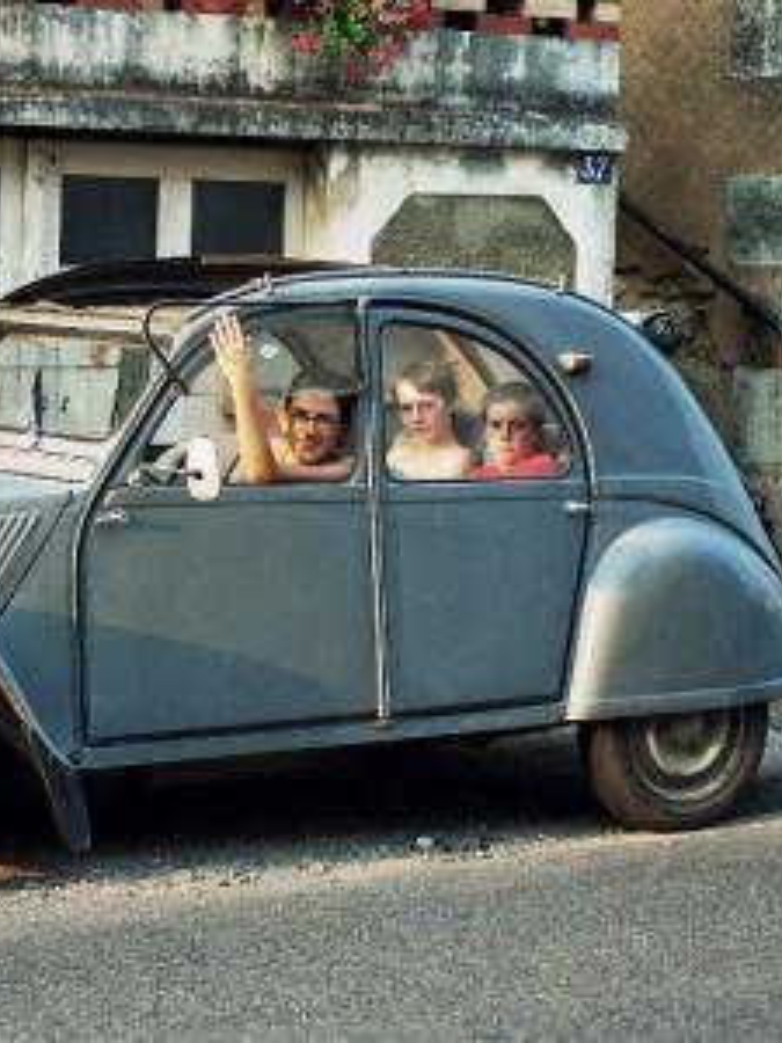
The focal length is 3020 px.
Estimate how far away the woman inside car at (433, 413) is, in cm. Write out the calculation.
Opposite edges: (430, 360), (430, 480)
Real span ≈ 38.3 cm
Span in pixels = 480 − 360 = 120 px
Distance = focal length × real span / span in pixels = 3020 × 38.3 / 120 = 963.9 cm
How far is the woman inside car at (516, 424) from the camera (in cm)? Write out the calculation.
Opposite edges: (516, 381), (516, 479)
Real span ≈ 31.8 cm
Span in pixels = 479 − 381 = 98 px
Distance = focal length × real span / span in pixels = 3020 × 31.8 / 98 = 980.0 cm
